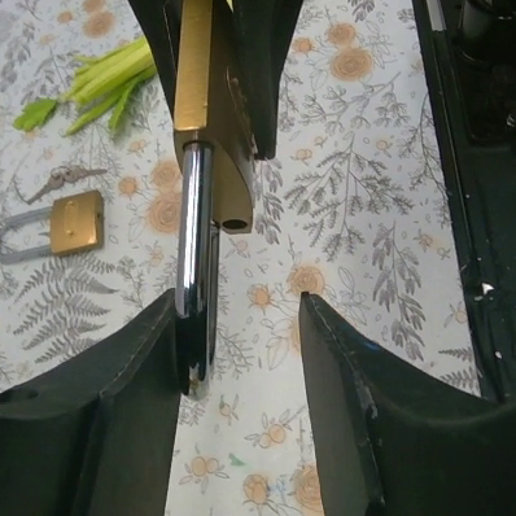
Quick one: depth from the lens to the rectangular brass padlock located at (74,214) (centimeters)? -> 46.2 cm
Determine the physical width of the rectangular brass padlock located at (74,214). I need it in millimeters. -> 49 mm
